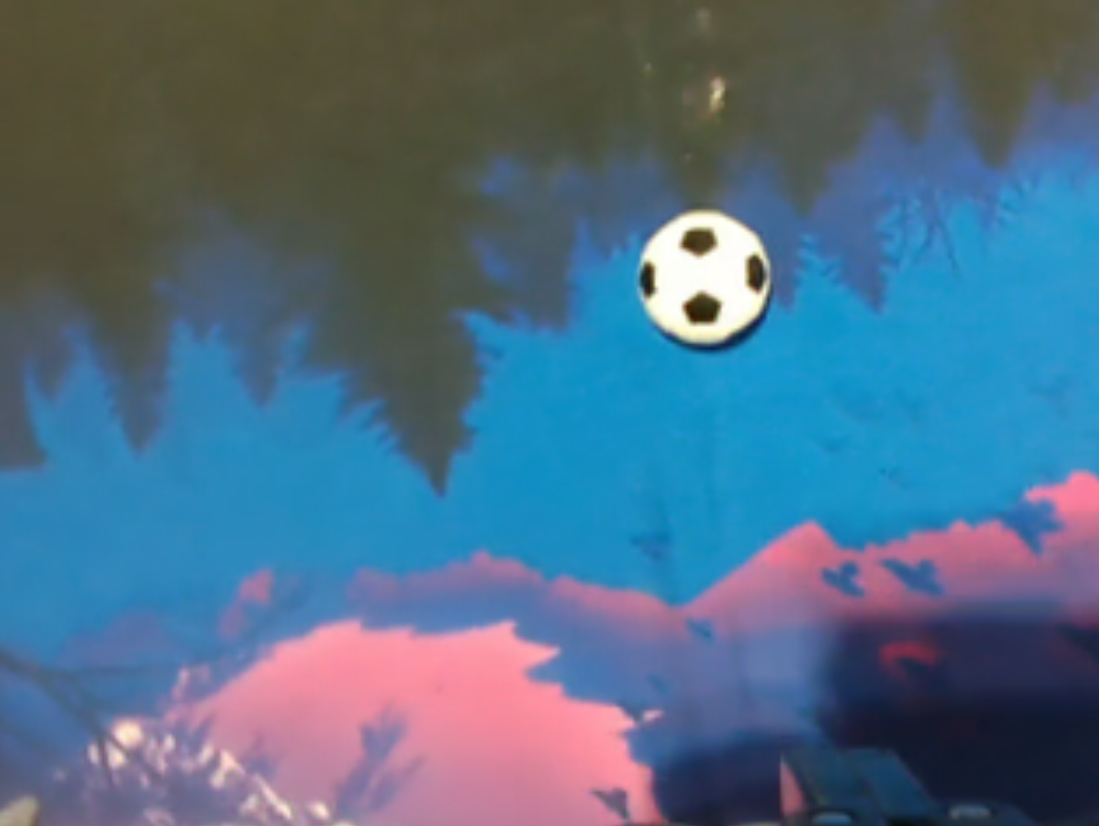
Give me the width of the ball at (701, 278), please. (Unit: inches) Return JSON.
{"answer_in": 1.4}

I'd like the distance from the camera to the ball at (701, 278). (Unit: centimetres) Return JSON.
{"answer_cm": 41.7}

